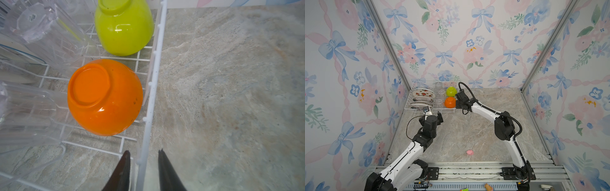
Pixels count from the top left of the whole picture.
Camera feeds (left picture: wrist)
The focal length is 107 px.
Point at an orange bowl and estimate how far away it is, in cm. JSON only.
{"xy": [105, 99], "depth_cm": 12.8}
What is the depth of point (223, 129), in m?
0.168
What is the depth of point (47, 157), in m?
0.200
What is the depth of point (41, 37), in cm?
13.0
